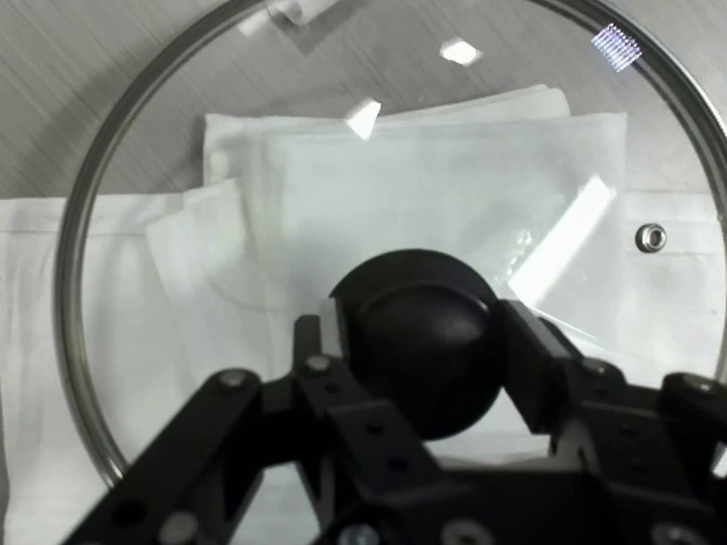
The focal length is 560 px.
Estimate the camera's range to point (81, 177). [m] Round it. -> 0.20 meters, roughly.
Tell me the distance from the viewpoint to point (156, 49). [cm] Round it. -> I'd say 24 centimeters.
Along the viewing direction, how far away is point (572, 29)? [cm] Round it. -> 26 centimeters.
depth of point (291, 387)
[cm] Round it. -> Maybe 12 centimeters.
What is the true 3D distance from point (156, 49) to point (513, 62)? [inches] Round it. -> I'd say 6 inches.
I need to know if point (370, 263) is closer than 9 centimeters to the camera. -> Nope.
